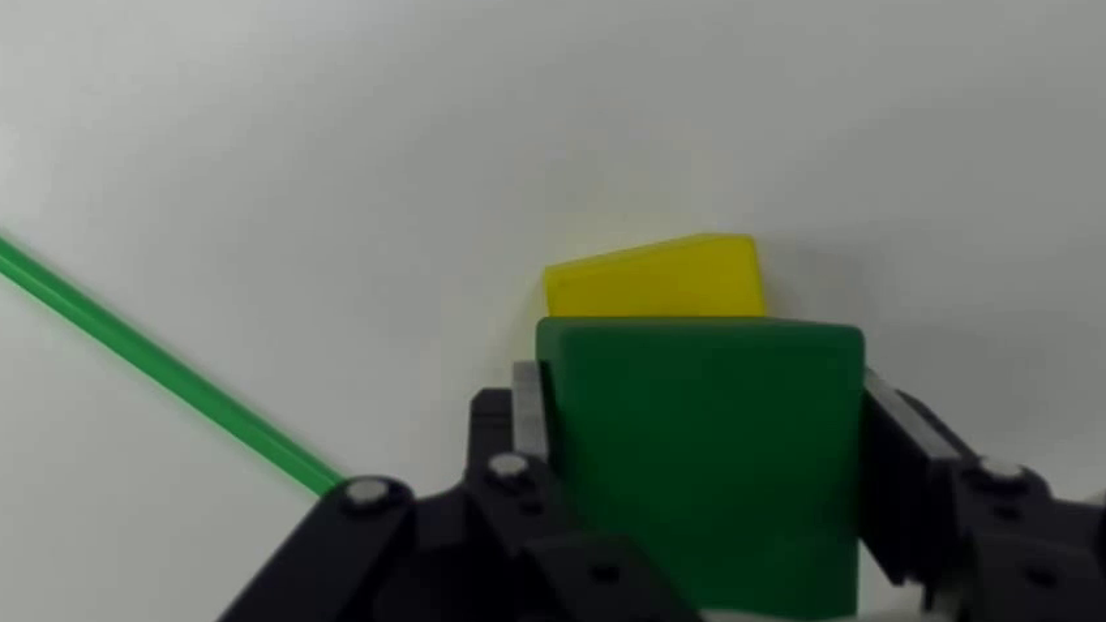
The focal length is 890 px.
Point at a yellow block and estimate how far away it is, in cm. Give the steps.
Location: (689, 277)
Endpoints: (544, 275), (759, 275)
Size in pixels = 759 − 544 = 215 px
Physical size ≈ 5.1 cm
Depth = focal length × physical size ÷ size in pixels = 890 × 5.1 ÷ 215 = 21.1 cm
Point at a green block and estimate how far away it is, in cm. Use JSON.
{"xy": [707, 403], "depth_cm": 14.9}
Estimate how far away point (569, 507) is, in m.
0.115
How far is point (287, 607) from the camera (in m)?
0.098
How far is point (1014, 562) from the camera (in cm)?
9.7
